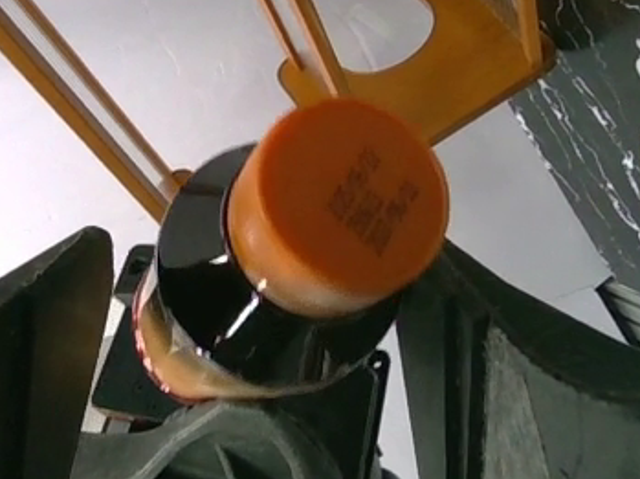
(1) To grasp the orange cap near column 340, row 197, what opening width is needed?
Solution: roughly 1.2 inches
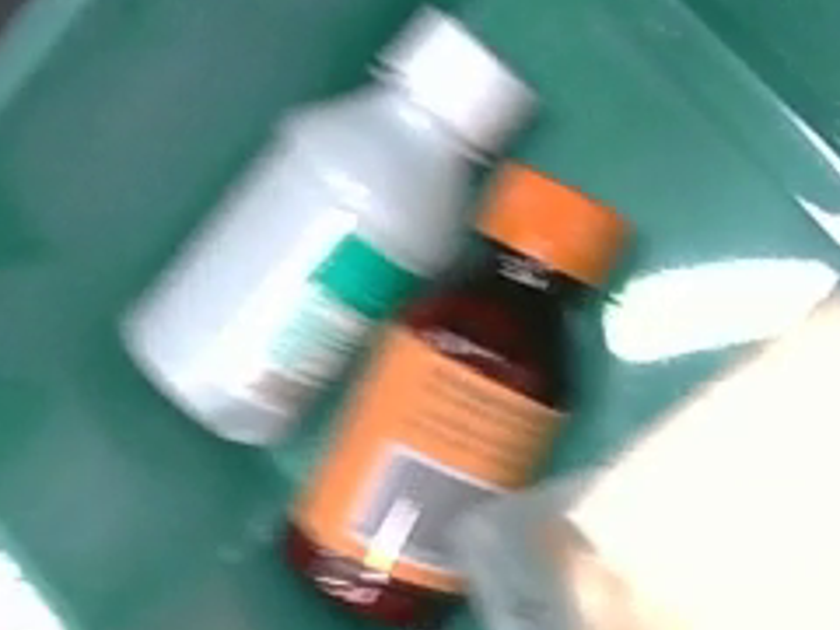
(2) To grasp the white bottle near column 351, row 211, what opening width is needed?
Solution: roughly 1.7 inches
